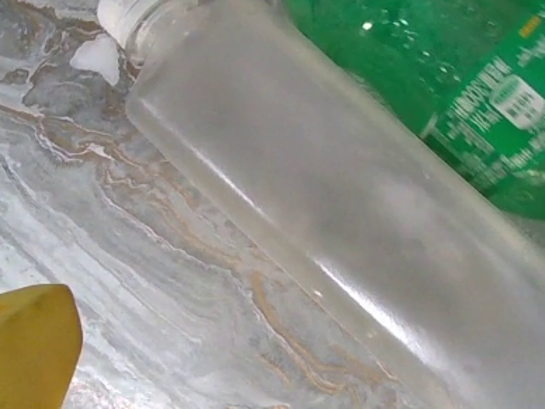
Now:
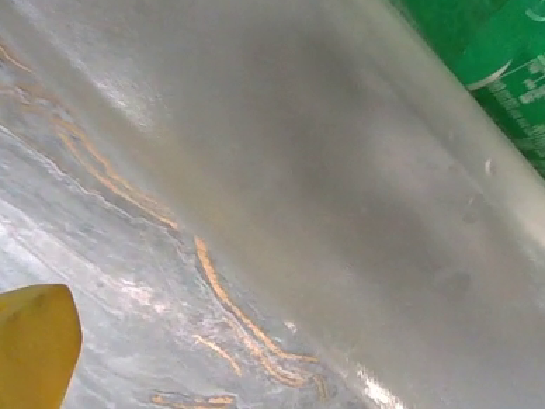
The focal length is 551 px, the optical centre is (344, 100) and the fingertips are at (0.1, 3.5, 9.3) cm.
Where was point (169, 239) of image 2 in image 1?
[232, 279]
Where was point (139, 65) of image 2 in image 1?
[217, 136]
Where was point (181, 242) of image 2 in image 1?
[241, 281]
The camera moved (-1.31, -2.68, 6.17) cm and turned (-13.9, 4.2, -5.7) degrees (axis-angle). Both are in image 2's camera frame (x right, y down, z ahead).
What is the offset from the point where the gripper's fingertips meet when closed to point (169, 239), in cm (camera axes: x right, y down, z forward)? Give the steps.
In image 1: (232, 279)
Lens distortion: small
Corrected for the turn = (232, 279) rotated by (13.9, -4.2, 5.7) degrees = (185, 128)
Parallax in y = 128 - 239 = -111 px
Pixels from centre = 128 - 100 = 28 px
Depth = (focal length * move down - pixels from centre * move ahead) / parallax = (551 * (-2.68) - 28 * 6.17) / (-111) = (-1476.68 - 172.76) / (-111) = -1649.44 / (-111) = 14.9 cm
Right of the camera = (x - centre x) * depth / focal length = (169 - 344) * 14.9 / 551 = -4.7 cm
Down from the camera = (y - centre y) * depth / focal length = (239 - 100) * 14.9 / 551 = 3.8 cm
From the fingertips = (right, down, depth) - fingertips = (-4.7, 3.8, 14.9) - (0.1, 3.5, 9.3) = (-4.8, 0.3, 5.6) cm
Between the fingers? no
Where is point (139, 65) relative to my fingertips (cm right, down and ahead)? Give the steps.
In image 1: (217, 136)
Lens distortion: small
Corrected for the turn = (217, 136) rotated by (13.9, -4.2, 5.7) degrees = (175, -15)
Parallax in y = -15 - 65 = -80 px
Pixels from centre = -15 - 100 = -115 px
Depth = (focal length * move down - pixels from centre * move ahead) / parallax = (551 * (-2.68) - (-115) * 6.17) / (-80) = (-1476.68 - (-709.55)) / (-80) = -767.13 / (-80) = 9.6 cm
Right of the camera = (x - centre x) * depth / focal length = (139 - 344) * 9.6 / 551 = -3.6 cm
Down from the camera = (y - centre y) * depth / focal length = (65 - 100) * 9.6 / 551 = -0.6 cm
From the fingertips = (right, down, depth) - fingertips = (-3.6, -0.6, 9.6) - (0.1, 3.5, 9.3) = (-3.7, -4.1, 0.3) cm
Between the fingers? no
